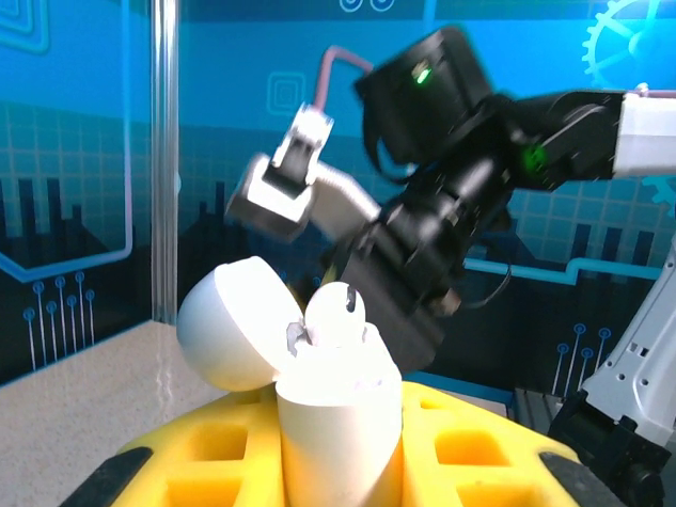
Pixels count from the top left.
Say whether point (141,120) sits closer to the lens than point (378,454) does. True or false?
false

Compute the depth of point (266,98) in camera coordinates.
77.2 cm

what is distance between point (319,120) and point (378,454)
18.2 cm

